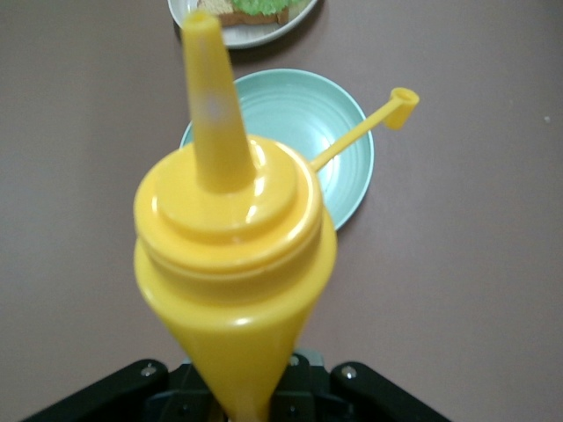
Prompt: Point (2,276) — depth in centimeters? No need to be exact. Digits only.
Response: 38

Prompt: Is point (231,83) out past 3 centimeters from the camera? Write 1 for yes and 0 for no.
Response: 1

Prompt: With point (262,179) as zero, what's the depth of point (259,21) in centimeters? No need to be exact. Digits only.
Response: 32

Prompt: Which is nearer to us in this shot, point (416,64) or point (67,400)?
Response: point (67,400)

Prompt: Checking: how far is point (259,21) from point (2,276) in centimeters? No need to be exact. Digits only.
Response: 42

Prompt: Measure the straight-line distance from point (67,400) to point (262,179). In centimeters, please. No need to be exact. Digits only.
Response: 9

